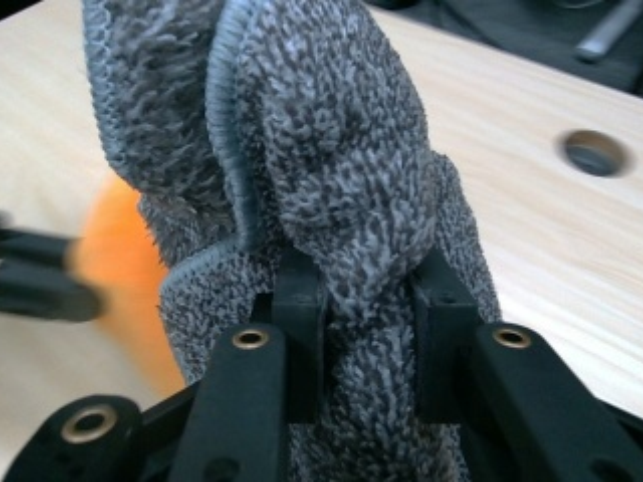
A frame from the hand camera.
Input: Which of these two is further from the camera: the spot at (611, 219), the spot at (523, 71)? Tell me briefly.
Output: The spot at (523, 71) is farther.
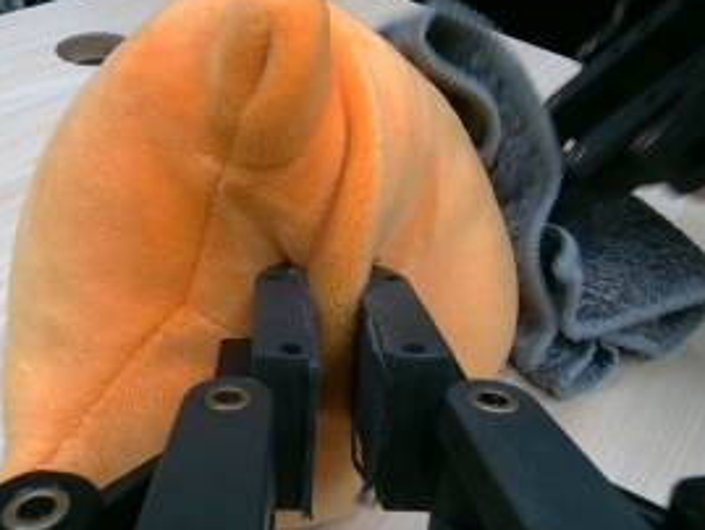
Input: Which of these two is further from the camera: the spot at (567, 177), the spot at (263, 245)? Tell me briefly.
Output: The spot at (567, 177) is farther.
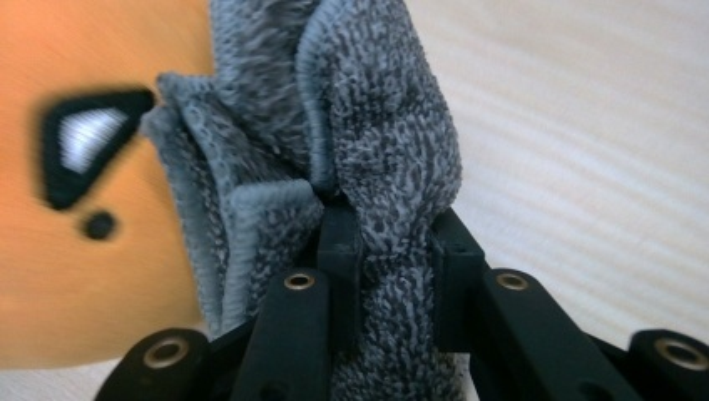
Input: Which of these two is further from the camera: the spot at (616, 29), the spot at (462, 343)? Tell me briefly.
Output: The spot at (616, 29) is farther.
